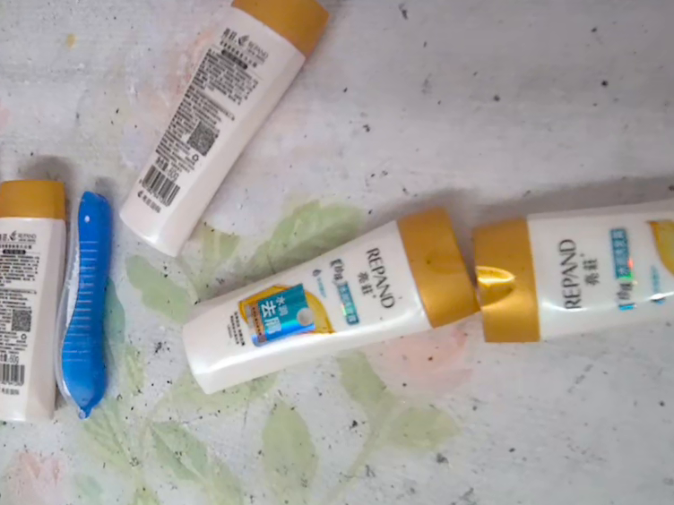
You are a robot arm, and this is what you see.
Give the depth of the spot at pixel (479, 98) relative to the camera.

around 26.6 cm

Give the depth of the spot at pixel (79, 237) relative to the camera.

around 29.7 cm

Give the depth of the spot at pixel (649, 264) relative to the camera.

around 22.7 cm

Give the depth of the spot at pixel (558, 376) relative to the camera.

around 25.5 cm

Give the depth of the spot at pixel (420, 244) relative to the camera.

around 24.5 cm

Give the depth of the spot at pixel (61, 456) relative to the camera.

around 30.0 cm

